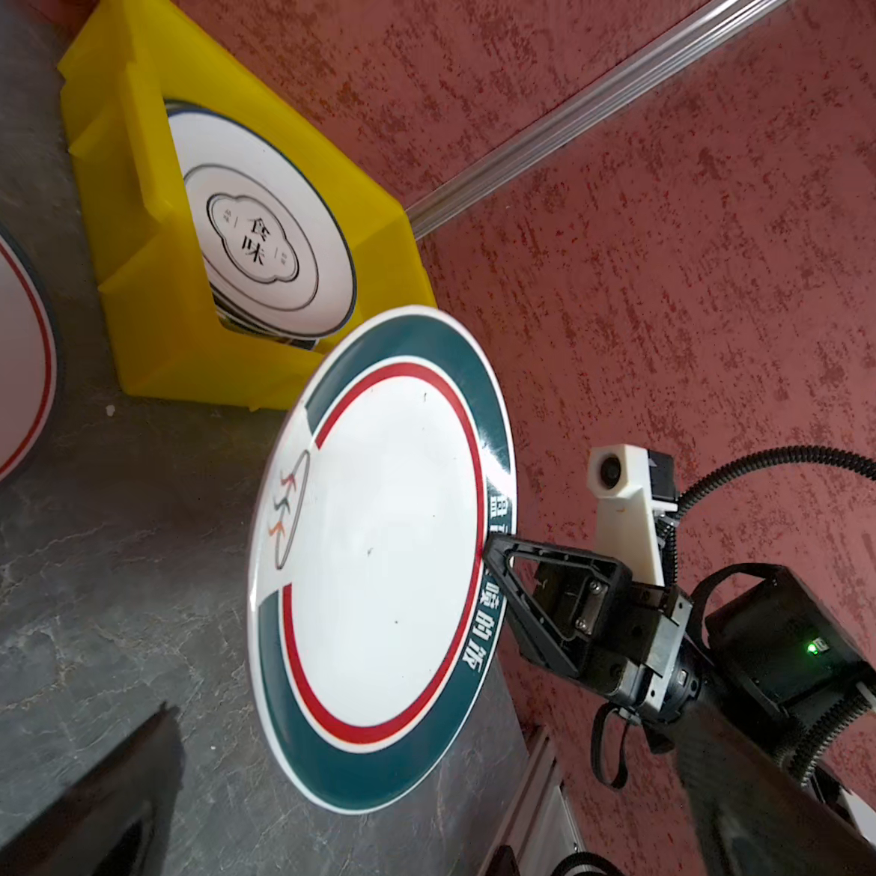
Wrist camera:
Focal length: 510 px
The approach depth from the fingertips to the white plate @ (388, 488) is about 4.8 inches.
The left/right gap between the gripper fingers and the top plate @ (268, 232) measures 4.9 inches left.
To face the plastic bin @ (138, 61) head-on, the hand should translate 6.6 inches left and 5.7 inches up.
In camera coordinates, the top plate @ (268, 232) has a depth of 16.0 inches.
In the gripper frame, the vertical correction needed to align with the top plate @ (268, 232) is 1.9 inches up.
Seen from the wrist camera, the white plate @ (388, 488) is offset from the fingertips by 0.6 inches left.
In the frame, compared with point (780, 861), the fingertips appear higher.
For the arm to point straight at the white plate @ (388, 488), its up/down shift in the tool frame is 0.9 inches down.
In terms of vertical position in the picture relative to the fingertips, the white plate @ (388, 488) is further up.
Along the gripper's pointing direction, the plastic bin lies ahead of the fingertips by 11.9 inches.
